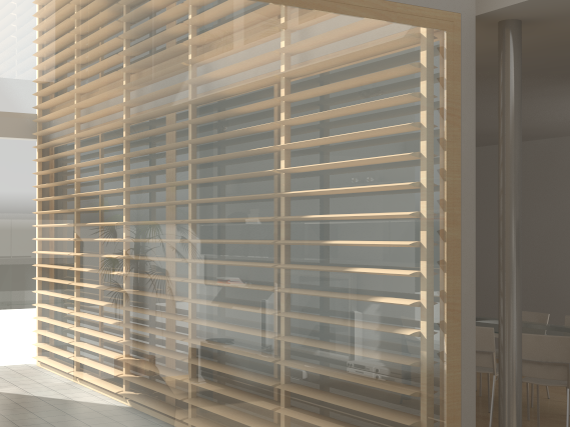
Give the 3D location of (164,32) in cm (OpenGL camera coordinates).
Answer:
(-50, 76, -373)

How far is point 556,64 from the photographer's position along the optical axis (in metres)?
5.98

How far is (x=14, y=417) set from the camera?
3.37 m

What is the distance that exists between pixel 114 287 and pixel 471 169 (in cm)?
202

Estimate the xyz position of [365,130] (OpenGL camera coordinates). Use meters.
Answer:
(0.38, 0.40, -4.27)

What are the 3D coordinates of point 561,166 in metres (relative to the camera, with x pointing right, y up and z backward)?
(3.21, 0.55, -10.38)

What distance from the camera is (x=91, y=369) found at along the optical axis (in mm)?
3531

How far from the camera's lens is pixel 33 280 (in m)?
3.42

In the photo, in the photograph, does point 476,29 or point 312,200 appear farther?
point 476,29

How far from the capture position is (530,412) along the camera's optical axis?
25.5ft

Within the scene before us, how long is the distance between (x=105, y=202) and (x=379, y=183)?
4.57ft

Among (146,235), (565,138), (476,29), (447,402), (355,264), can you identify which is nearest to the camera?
(146,235)

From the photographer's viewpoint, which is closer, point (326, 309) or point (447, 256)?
point (326, 309)

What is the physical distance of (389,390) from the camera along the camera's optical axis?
170 inches

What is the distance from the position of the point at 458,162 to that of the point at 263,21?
129 centimetres

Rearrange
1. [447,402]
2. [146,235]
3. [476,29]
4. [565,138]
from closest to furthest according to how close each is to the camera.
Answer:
[146,235] → [447,402] → [476,29] → [565,138]

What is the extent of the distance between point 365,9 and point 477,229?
764cm

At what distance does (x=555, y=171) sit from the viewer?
1045 centimetres

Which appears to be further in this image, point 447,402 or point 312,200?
point 447,402

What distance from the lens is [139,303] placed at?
365 centimetres

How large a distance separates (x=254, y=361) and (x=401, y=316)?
0.84 m

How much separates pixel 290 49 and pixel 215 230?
2.98ft

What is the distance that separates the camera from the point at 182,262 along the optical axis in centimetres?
375
